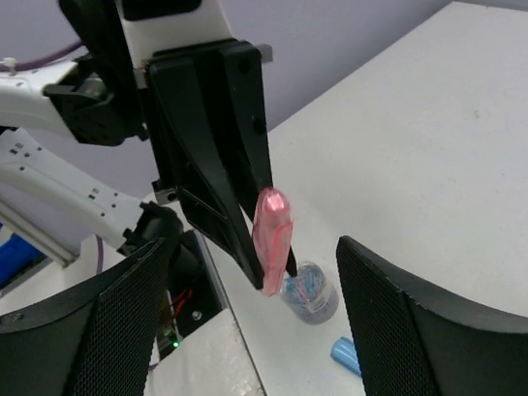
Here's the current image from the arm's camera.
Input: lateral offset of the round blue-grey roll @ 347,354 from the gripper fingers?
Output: It comes to 9.8 centimeters right.
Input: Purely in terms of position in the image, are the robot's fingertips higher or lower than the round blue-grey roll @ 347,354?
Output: In the image, the robot's fingertips appear higher than the round blue-grey roll @ 347,354.
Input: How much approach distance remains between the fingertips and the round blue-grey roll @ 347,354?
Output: Close to 4.1 centimeters.
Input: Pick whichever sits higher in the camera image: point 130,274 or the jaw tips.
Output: The jaw tips are higher in the camera image.
